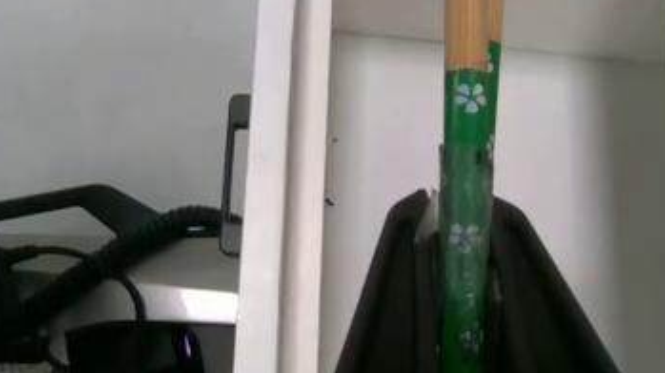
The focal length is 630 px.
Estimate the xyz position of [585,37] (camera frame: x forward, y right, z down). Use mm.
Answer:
(461, 194, -115)

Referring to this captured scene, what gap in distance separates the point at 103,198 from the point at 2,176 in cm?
29.3

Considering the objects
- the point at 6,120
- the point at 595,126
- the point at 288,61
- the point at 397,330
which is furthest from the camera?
the point at 6,120

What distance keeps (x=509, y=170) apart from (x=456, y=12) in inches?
15.25

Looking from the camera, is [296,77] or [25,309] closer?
[296,77]

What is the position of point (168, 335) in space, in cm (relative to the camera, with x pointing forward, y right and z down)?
(56.5, -14.5, 13.4)

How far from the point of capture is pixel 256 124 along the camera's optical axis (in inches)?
11.30

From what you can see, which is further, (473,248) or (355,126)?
(355,126)

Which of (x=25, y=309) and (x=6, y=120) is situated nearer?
(x=25, y=309)

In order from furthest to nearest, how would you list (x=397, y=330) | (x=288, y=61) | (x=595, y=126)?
(x=595, y=126)
(x=288, y=61)
(x=397, y=330)

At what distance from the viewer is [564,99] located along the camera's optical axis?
47.8 cm

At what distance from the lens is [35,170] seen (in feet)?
2.71

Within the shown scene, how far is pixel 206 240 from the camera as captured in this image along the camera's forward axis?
594 millimetres

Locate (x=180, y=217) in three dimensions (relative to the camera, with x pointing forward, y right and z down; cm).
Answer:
(59.1, -13.8, 3.0)

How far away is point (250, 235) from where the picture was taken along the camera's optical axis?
27.4cm

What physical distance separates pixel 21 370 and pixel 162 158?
0.33 meters

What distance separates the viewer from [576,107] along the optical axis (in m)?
0.48

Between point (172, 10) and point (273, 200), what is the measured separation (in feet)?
2.26

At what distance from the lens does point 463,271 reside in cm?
9.2

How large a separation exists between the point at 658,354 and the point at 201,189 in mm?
580

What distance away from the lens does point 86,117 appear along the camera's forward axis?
848mm

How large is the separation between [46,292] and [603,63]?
1.611 ft

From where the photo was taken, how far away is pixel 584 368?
0.08m
